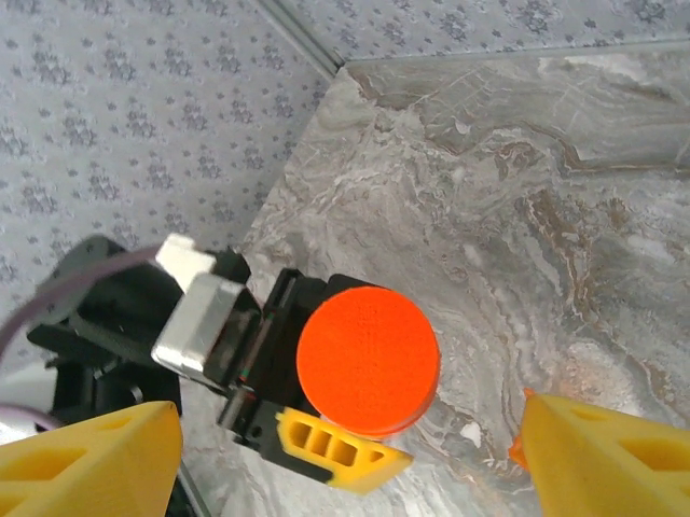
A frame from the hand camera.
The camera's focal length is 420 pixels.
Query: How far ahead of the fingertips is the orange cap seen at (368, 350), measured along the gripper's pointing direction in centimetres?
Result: 4.8 cm
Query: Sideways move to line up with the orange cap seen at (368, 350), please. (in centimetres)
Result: 0.7 cm to the right
